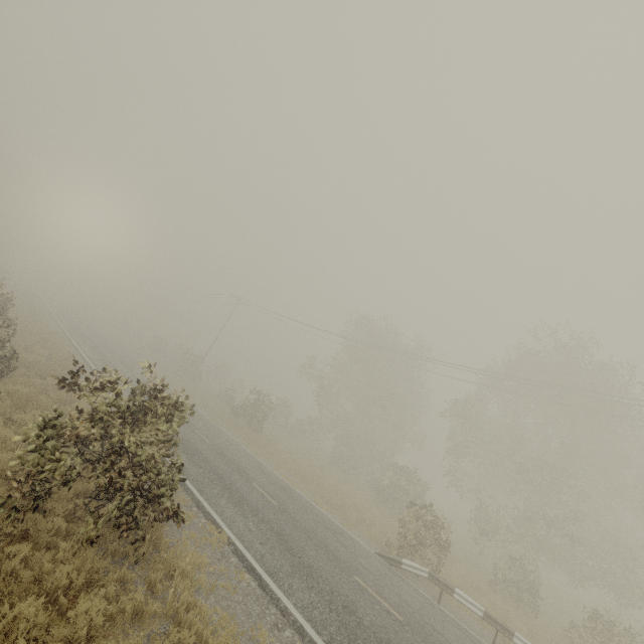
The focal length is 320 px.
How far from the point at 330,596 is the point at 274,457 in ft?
46.9

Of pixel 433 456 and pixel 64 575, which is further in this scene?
pixel 433 456

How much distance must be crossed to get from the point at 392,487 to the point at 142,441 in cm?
2051

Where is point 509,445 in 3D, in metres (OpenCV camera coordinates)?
(14.34, 9.42, 24.61)

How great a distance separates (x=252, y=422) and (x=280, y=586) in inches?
789

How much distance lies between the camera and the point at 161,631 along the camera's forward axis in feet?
18.7

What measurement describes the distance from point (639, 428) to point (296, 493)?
2240 cm

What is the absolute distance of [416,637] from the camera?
28.9 feet

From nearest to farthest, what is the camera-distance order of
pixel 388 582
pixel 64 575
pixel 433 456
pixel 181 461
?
pixel 64 575 → pixel 181 461 → pixel 388 582 → pixel 433 456

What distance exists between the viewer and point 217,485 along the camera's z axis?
40.8 feet

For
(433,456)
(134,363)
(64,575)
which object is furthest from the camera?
(433,456)

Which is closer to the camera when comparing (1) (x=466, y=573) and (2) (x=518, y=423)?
(1) (x=466, y=573)

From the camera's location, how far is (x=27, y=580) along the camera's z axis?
4898 mm

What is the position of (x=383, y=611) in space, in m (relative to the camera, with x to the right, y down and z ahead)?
(1.79, 8.37, 9.31)

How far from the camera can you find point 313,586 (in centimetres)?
891

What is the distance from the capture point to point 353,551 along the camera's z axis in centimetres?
1254

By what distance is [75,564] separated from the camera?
5.75 m

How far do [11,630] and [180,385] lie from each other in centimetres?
3002

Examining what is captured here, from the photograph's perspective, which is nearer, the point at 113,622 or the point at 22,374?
the point at 113,622

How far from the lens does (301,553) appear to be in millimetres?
10289

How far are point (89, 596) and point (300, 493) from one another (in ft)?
41.5
